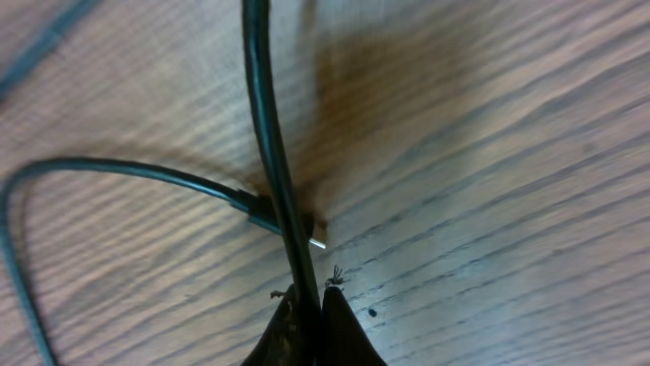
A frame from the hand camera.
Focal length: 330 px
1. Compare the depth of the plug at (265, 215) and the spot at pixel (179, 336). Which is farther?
spot at pixel (179, 336)
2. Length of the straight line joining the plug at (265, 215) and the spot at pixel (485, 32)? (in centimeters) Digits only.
9.2
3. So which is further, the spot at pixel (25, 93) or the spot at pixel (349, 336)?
spot at pixel (25, 93)
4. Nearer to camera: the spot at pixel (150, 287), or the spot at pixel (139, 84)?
spot at pixel (139, 84)
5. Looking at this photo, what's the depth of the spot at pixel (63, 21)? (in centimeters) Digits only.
10.6
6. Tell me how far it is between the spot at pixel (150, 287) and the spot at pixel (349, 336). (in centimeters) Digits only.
10.9
